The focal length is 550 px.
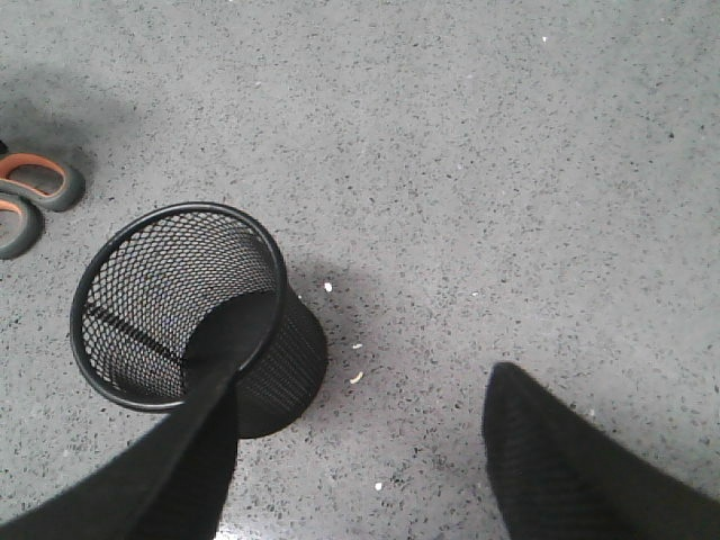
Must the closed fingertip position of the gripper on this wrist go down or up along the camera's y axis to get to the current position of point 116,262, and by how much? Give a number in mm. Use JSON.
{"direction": "up", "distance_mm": 30}

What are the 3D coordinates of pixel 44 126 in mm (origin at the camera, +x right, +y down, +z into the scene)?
(-236, -97, 411)

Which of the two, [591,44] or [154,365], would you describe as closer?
[154,365]

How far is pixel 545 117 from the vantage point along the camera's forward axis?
34.9 centimetres

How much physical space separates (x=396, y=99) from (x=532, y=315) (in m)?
0.173

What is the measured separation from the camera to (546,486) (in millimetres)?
84

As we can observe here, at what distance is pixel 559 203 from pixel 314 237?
14.6 cm

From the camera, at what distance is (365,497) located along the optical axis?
26.6 cm

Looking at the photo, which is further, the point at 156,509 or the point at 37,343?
the point at 37,343

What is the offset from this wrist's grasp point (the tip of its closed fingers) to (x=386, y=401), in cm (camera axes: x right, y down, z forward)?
(1.1, 4.2, 16.8)

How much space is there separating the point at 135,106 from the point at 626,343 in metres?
0.359

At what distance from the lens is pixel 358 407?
28.5 centimetres

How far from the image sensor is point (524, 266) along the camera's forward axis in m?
0.307

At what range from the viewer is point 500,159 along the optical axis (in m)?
0.340

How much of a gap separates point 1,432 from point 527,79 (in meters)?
0.380

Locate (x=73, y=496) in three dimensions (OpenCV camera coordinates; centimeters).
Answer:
(-3.7, 3.0, 7.1)

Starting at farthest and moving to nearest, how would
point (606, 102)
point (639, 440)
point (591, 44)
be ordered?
1. point (591, 44)
2. point (606, 102)
3. point (639, 440)

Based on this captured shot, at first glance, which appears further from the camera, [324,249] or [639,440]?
[324,249]

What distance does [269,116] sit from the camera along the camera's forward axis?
38.3cm

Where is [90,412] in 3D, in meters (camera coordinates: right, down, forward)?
(-0.150, 0.085, 0.305)

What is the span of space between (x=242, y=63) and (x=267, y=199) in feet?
0.410

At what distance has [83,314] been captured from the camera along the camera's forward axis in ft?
0.738

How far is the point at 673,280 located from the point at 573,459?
0.253 meters

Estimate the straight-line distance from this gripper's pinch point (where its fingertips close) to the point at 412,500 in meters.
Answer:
0.169

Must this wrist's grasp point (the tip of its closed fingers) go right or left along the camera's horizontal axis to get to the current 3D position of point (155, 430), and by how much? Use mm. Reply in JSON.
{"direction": "left", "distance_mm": 34}

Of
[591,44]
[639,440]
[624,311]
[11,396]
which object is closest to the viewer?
[639,440]

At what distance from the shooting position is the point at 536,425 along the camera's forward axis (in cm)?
8.7
